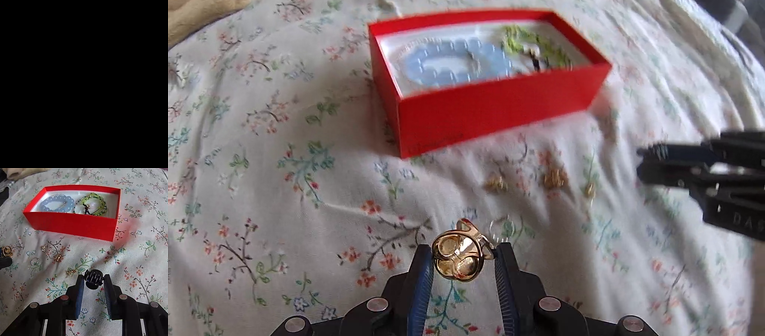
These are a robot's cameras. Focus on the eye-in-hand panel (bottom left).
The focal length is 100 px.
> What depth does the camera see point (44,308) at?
approximately 0.069 m
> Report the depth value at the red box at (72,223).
approximately 0.179 m
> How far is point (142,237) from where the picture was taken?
approximately 0.182 m
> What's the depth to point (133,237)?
approximately 0.185 m
